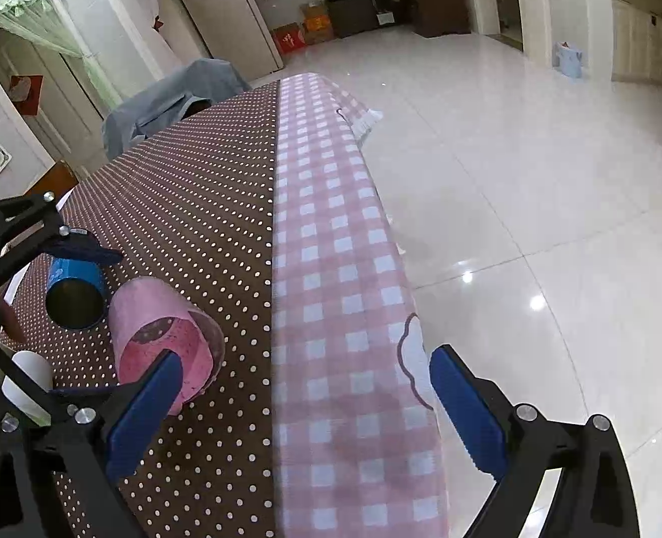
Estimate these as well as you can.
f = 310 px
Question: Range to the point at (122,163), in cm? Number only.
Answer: 51.5

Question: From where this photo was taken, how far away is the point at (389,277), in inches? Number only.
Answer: 7.6

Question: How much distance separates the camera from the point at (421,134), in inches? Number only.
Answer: 61.4

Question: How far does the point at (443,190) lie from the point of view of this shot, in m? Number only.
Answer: 1.262

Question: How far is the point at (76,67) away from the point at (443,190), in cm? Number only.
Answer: 251.8

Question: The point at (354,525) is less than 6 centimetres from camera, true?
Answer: no

